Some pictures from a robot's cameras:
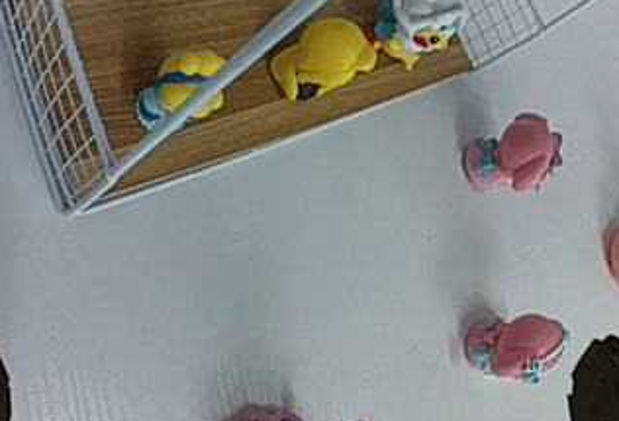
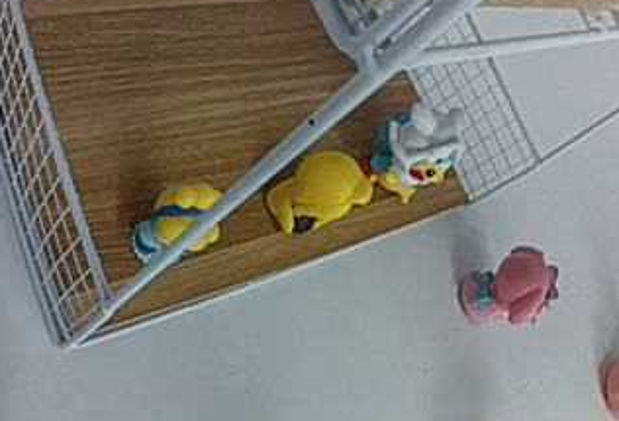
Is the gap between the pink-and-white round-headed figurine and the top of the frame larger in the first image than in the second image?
no

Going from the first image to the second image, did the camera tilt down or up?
up

